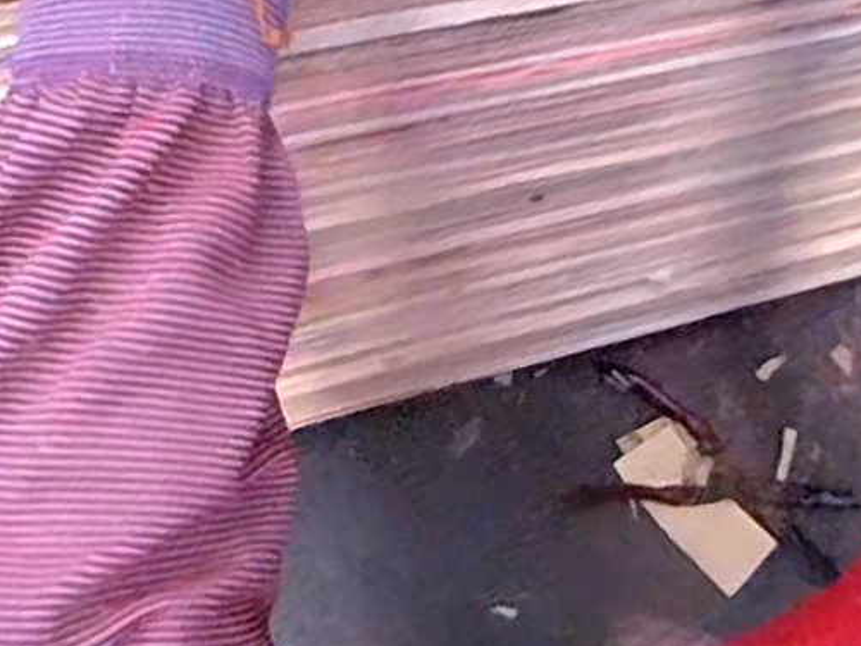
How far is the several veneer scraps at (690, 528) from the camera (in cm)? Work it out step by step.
Opposite edges: (627, 433), (747, 582)
Physical size ~ 16.0 cm
Size in the image = sqrt((747 - 627)**2 + (582 - 433)**2) = 191 px
Focal length ~ 1090 px
Depth = focal length * physical size / size in the image = 1090 * 16.0 / 191 = 91.3 cm
